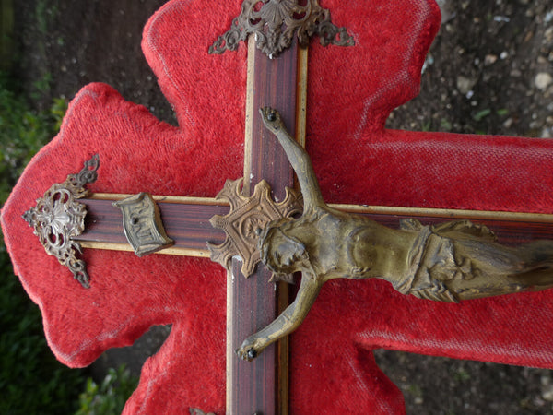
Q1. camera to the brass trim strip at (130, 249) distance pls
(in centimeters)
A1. About 25.4 centimeters

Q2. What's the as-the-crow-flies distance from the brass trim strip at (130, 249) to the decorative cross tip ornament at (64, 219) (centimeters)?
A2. About 3.2 centimeters

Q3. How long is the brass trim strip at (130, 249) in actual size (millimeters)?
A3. About 54 millimeters

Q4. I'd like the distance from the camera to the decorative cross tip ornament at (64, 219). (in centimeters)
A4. About 25.8 centimeters

